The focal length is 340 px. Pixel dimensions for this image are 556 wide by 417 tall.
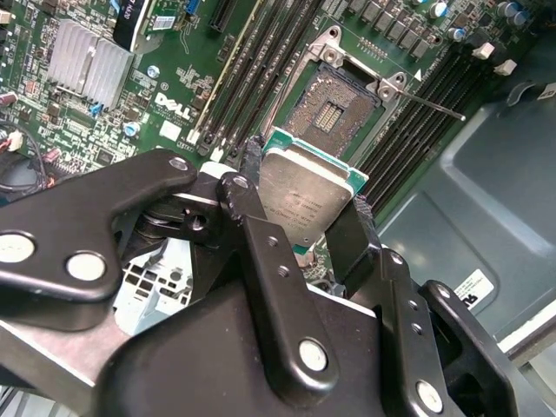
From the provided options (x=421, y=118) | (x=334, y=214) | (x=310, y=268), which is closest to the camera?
(x=334, y=214)

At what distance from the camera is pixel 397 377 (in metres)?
0.070

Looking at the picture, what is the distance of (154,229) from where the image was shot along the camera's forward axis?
3.96 inches

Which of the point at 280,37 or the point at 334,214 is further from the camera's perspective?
the point at 280,37

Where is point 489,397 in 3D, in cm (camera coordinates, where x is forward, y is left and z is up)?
(8.9, -5.6, -5.0)

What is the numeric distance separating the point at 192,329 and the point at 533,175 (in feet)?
0.677

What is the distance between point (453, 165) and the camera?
0.253 meters

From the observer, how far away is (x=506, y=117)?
0.228 meters

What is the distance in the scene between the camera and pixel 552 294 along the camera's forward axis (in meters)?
0.149

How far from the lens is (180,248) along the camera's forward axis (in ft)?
1.045

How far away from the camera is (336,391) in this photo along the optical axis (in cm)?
6.7

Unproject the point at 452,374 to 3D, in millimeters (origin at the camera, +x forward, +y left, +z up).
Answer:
(99, -51, -49)

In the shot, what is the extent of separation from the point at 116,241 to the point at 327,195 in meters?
0.087

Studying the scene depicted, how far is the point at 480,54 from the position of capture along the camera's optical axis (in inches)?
8.41

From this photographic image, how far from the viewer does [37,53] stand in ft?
0.745

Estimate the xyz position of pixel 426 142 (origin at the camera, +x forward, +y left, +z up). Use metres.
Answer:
(0.257, -0.112, 0.048)

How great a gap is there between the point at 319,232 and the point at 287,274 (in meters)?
0.079

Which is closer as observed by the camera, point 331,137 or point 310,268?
point 331,137

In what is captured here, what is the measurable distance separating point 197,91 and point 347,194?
0.487 ft

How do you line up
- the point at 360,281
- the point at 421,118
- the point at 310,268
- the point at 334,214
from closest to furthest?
the point at 360,281 < the point at 334,214 < the point at 421,118 < the point at 310,268

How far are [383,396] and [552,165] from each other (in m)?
0.178

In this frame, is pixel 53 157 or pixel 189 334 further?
pixel 53 157

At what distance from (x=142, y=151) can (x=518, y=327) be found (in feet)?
0.834
